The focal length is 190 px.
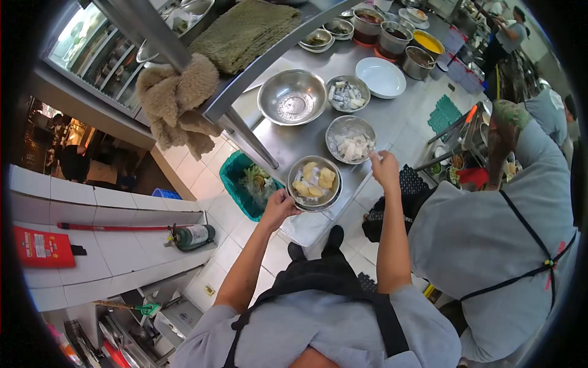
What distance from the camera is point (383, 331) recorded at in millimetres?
188

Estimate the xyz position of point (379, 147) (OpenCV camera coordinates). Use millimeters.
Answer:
(656, -289, 1412)

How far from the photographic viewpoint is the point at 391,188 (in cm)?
44.7

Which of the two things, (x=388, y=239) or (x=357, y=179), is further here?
(x=357, y=179)

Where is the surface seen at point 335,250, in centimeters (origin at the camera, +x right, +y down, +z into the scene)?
(26.1, 48.1, 127.0)

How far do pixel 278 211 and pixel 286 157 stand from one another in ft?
0.730

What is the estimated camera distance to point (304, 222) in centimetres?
108.2

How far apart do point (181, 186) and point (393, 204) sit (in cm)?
165.8

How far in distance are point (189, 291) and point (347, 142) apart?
5.792 feet

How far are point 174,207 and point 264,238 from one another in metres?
1.069

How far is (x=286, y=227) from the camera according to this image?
108.9 centimetres

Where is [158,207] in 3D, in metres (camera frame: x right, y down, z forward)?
(-0.958, 0.163, 1.017)

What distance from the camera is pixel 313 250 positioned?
4.424 feet

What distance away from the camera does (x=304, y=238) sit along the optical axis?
1.039 metres

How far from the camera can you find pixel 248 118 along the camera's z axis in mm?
693

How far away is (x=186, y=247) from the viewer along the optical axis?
1.074m

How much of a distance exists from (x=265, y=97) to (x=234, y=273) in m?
0.579

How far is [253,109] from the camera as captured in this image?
0.701 m

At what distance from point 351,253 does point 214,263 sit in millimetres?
1127
